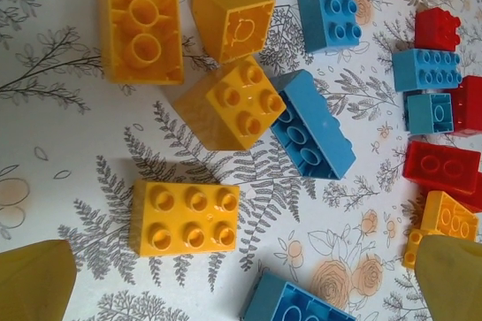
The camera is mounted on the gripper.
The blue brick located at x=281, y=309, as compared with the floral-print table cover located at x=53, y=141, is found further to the right in the image.
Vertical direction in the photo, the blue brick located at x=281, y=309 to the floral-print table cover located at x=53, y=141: up.
